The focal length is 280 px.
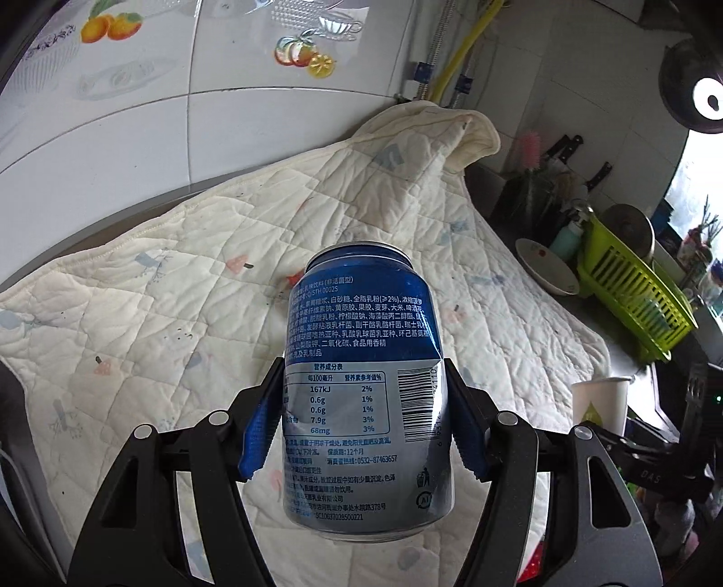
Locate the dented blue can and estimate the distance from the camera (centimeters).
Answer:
[361, 384], 8.3 centimeters

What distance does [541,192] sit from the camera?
607mm

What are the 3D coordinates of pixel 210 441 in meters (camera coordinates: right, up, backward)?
(-0.043, -0.042, -0.061)

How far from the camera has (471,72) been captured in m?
0.461

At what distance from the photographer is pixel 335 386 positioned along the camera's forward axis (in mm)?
83

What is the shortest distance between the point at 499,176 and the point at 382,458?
71.7cm

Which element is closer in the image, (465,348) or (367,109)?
(465,348)

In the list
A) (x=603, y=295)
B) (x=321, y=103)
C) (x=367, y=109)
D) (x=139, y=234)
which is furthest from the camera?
(x=603, y=295)

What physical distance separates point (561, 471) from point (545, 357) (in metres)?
0.360

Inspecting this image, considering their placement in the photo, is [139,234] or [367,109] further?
[367,109]

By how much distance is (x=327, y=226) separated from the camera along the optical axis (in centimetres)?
37.5

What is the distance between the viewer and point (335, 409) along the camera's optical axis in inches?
3.10

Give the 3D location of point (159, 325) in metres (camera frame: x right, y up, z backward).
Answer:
(-0.223, -0.037, -0.243)

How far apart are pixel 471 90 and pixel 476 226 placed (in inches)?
15.89

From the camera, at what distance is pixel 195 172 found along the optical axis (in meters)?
0.254

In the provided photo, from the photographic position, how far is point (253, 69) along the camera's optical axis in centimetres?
21.8

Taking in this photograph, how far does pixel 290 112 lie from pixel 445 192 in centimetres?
31.1

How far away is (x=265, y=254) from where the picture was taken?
1.096 ft

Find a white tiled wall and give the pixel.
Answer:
[113, 149]
